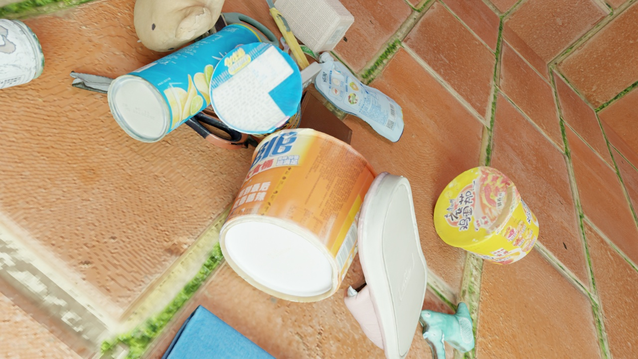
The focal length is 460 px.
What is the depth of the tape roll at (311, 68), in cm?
79.3
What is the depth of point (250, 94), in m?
0.475
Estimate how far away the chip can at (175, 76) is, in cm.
52.0
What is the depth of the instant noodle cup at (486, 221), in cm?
72.6
